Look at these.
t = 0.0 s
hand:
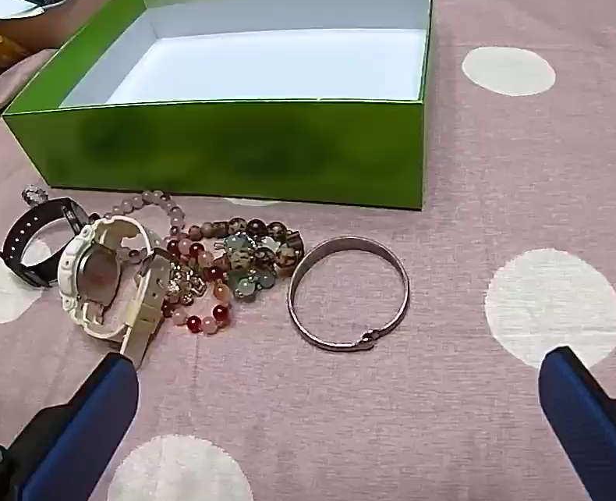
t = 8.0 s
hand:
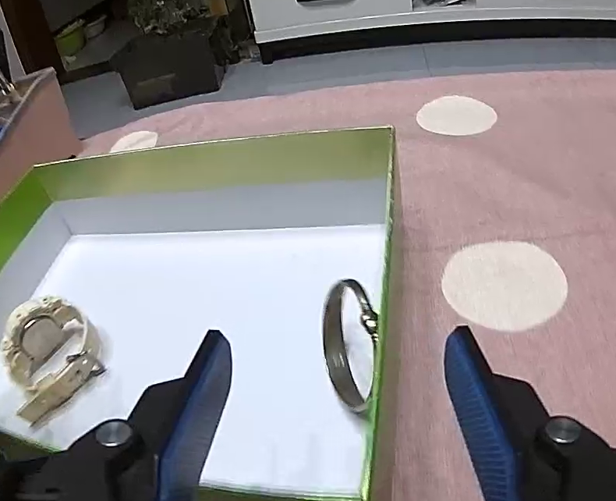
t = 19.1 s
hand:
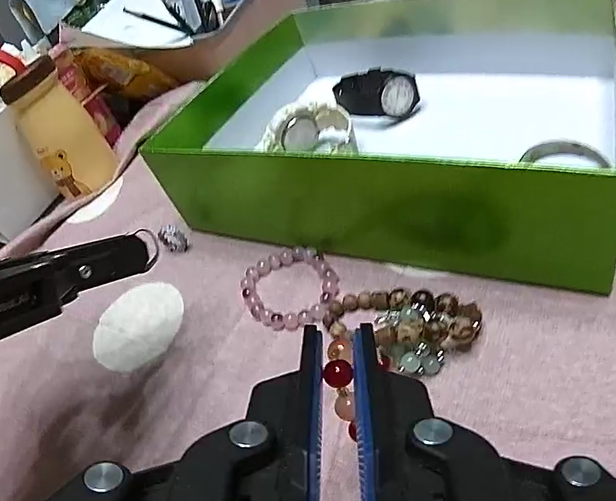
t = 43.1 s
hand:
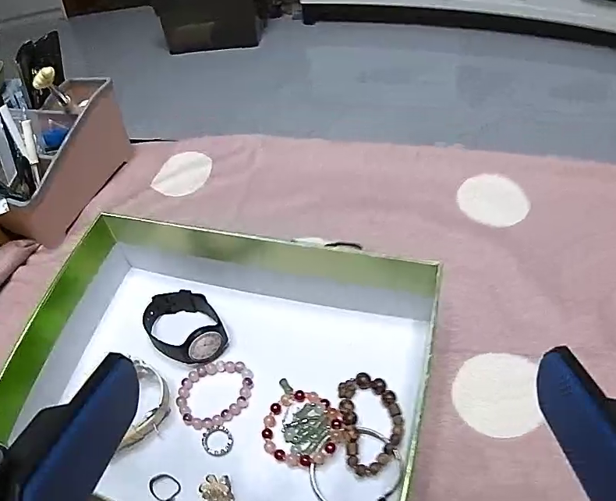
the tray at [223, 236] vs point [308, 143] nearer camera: the tray at [223, 236]
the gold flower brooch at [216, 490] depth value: 0.281m
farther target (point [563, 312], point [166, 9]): point [166, 9]
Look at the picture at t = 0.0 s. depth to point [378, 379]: 0.210m
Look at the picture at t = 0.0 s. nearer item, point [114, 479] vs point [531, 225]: point [114, 479]
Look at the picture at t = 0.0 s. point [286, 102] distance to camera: 0.217m
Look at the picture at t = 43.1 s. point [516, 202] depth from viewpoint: 0.435m
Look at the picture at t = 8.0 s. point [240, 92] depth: 1.643m
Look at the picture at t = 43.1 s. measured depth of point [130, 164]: 0.535m
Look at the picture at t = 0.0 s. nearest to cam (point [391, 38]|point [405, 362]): point [405, 362]
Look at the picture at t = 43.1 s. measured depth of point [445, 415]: 0.314m
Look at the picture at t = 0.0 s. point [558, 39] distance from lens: 0.342m
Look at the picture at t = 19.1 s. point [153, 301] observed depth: 0.301m
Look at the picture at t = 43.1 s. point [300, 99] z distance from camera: 1.396m
